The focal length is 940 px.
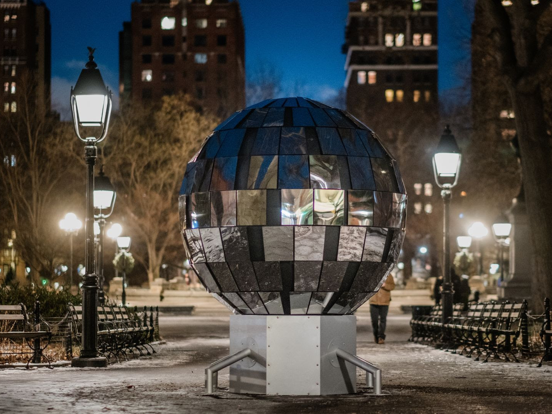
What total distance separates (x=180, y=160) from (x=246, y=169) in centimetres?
4247

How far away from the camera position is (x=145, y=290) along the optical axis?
46816 millimetres

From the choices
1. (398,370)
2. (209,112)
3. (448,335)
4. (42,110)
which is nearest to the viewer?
(398,370)

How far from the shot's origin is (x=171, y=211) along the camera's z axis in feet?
176

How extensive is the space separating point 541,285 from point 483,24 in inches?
751

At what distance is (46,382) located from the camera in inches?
452

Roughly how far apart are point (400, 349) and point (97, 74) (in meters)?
7.98

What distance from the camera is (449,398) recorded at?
33.4 ft

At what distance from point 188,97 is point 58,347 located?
40.6 metres

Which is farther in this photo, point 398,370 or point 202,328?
point 202,328

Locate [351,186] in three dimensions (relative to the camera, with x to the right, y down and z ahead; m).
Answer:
(0.80, -0.22, 9.98)

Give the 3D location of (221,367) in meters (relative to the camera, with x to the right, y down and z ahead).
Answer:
(-0.59, 1.74, 10.29)

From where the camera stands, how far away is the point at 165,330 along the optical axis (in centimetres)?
2609

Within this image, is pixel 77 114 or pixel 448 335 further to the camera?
pixel 448 335

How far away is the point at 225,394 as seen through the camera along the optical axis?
10384 mm

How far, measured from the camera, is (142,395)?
1024cm

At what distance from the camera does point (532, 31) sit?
838 inches

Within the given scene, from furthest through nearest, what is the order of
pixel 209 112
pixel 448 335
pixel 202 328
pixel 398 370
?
pixel 209 112
pixel 202 328
pixel 448 335
pixel 398 370

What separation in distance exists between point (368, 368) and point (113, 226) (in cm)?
2651

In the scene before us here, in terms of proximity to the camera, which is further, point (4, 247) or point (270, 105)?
point (4, 247)

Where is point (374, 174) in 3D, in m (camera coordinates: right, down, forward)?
(1.06, -0.35, 10.20)

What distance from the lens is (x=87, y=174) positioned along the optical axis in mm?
14018

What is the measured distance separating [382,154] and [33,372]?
587cm
